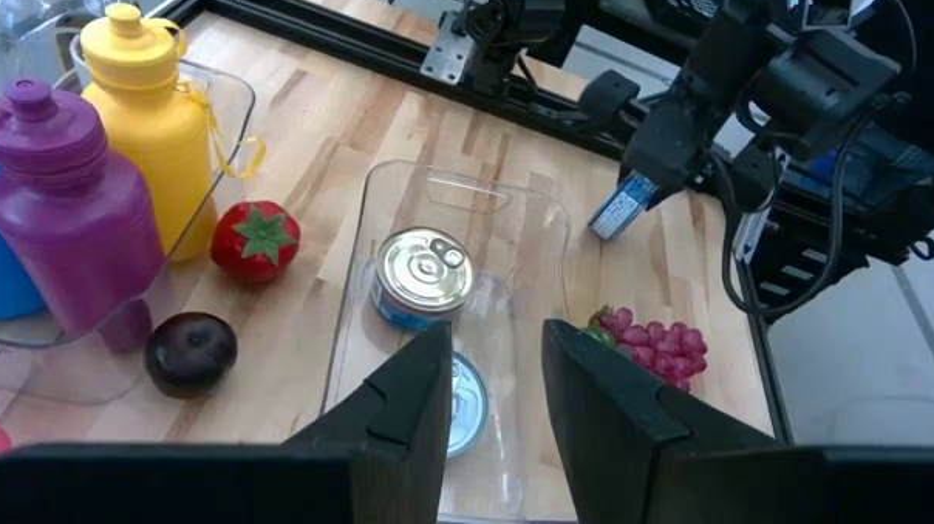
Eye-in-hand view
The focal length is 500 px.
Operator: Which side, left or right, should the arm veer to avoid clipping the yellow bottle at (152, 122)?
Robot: Right
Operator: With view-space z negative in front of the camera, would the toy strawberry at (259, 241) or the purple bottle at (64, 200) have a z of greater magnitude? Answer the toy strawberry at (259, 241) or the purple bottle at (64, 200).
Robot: The toy strawberry
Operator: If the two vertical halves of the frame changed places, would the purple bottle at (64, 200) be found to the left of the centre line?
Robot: No
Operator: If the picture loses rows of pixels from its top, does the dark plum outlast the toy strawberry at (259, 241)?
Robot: Yes
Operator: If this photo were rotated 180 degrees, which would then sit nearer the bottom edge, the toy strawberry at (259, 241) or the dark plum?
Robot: The toy strawberry
